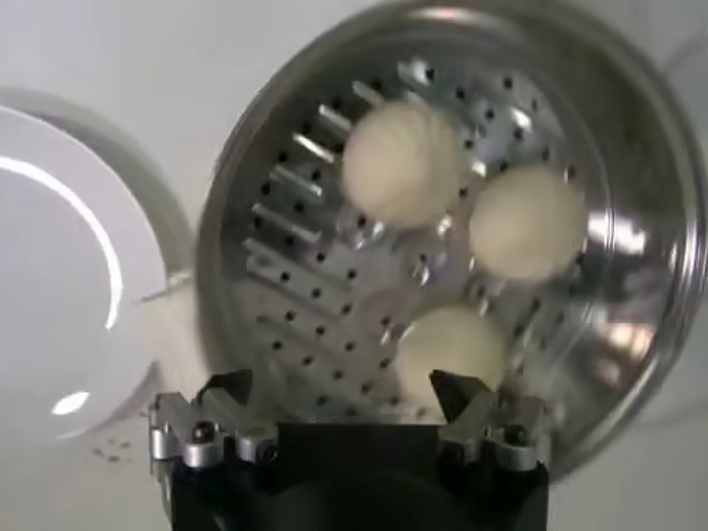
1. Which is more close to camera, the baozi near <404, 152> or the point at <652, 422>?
The baozi near <404, 152>.
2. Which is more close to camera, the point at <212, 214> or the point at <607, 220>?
The point at <212, 214>.
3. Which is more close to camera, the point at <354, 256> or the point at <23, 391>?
The point at <354, 256>.
